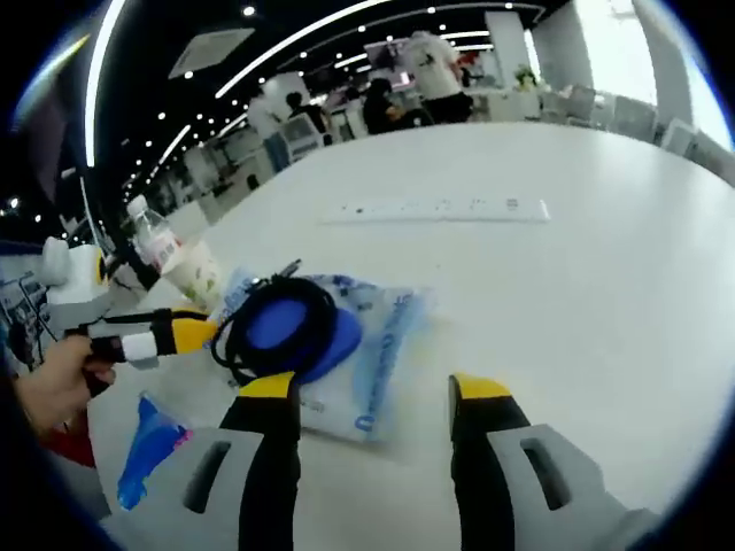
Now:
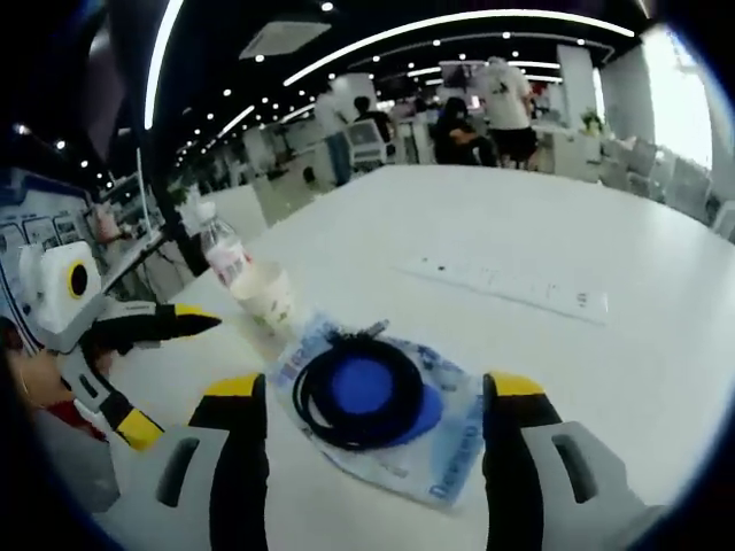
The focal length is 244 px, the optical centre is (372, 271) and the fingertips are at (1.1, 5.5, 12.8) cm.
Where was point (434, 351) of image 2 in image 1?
[349, 278]
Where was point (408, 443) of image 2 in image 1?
[326, 375]
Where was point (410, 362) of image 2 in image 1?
[324, 292]
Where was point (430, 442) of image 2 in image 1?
[350, 371]
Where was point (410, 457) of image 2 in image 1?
[328, 388]
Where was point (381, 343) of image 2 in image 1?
[295, 280]
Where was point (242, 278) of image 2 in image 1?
[172, 258]
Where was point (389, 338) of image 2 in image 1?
[304, 275]
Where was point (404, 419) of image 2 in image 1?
[318, 347]
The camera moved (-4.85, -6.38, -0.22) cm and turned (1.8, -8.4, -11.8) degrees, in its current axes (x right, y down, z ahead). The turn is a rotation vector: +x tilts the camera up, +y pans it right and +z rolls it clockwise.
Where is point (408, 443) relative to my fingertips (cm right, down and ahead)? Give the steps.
Match in image 1: (326, 375)
Lens distortion: too large to triangulate
Depth by eye: about 14.8 cm
Right of the camera: about 2.7 cm
Down from the camera: about 12.9 cm
Offset = (right, down, depth) - fingertips = (2.7, 12.9, 14.8) - (1.1, 5.5, 12.8) = (1.6, 7.4, 2.0) cm
Is that point where the fingertips would close? no
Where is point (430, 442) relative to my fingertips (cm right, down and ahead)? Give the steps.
Match in image 1: (350, 371)
Lens distortion: too large to triangulate
Depth by eye: about 14.4 cm
Right of the camera: about 4.3 cm
Down from the camera: about 12.6 cm
Offset = (right, down, depth) - fingertips = (4.3, 12.6, 14.4) - (1.1, 5.5, 12.8) = (3.2, 7.1, 1.6) cm
Is that point where the fingertips would close? no
